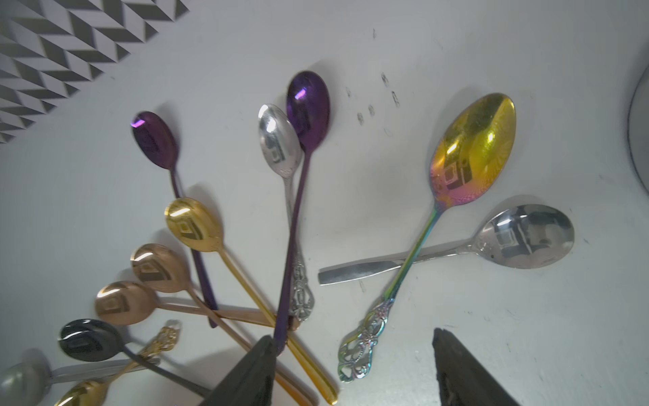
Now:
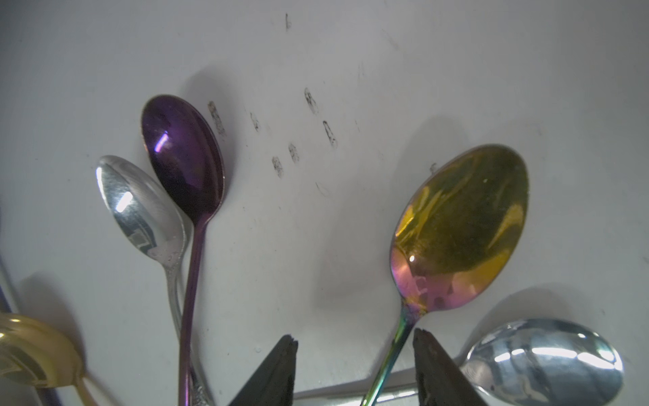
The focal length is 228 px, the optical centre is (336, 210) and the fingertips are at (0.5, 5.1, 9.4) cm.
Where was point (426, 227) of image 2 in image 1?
[452, 147]
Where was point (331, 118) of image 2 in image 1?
[397, 89]
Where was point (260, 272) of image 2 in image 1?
[343, 183]
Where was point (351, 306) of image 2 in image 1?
[400, 205]
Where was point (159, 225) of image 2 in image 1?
[287, 147]
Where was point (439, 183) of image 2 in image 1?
[461, 119]
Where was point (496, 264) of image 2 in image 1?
[495, 167]
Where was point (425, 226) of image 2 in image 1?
[452, 147]
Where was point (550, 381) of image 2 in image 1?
[532, 244]
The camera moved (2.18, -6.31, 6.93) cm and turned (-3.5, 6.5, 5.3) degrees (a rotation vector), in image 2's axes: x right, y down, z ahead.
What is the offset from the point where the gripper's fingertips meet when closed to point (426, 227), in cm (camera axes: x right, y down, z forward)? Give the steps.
Match in image 1: (452, 147)
Lens distortion: small
With the camera's turn undone = (452, 147) rotated by (3.5, -6.5, -5.3) degrees = (416, 126)
Shift in y = 126 - 227 = -101 px
Pixels from centre = 126 - 210 = -84 px
Depth = (focal length * move down - pixels from centre * move ahead) / shift = (228 * (-6.31) - (-84) * 6.93) / (-101) = (-1438.68 - (-582.12)) / (-101) = -856.56 / (-101) = 8.5 cm
Right of the camera = (x - centre x) * depth / focal length = (426 - 336) * 8.5 / 228 = 3.4 cm
Down from the camera = (y - centre y) * depth / focal length = (227 - 210) * 8.5 / 228 = 0.6 cm
Offset = (right, down, depth) - fingertips = (3.4, 0.6, 8.5) - (0.5, 5.1, 9.4) = (2.9, -4.5, -0.9) cm
Would the fingertips close on that exact spot? no
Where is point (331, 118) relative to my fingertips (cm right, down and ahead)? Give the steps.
Match in image 1: (397, 89)
Lens distortion: small, but non-square pixels can throw off triangulation
Depth by eye ≈ 11.6 cm
Right of the camera ≈ -0.2 cm
Down from the camera ≈ -4.4 cm
Offset = (right, down, depth) - fingertips = (-0.2, -4.4, 11.6) - (0.5, 5.1, 9.4) = (-0.7, -9.5, 2.2) cm
Would the fingertips close on that exact spot? no
